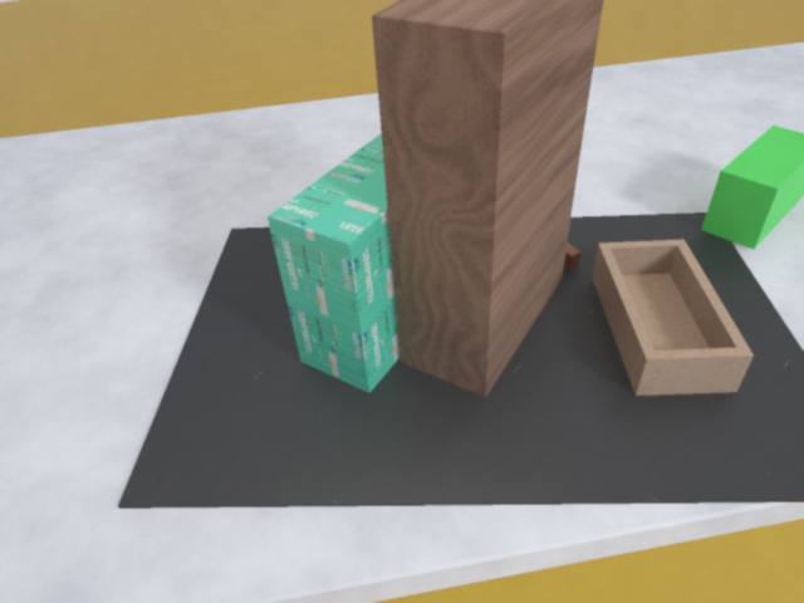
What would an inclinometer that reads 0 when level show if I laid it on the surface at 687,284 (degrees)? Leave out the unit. 90
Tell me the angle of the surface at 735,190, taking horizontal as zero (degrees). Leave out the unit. 90
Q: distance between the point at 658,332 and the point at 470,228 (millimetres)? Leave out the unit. 198
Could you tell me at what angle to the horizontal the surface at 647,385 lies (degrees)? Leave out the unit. 90
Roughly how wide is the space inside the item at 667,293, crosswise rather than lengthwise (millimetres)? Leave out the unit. 52
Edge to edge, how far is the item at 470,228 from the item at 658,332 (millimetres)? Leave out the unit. 26
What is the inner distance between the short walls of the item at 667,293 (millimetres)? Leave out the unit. 113
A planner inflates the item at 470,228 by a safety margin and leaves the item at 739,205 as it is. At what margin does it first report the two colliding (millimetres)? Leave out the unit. 151
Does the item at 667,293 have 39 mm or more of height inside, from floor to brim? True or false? false
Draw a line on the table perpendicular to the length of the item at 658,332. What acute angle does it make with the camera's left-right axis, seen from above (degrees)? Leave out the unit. 3
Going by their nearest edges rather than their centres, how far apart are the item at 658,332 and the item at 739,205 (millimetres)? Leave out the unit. 74
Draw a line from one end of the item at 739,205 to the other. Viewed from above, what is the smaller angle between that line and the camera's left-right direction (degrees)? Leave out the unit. 45
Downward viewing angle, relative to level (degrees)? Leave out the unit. 41
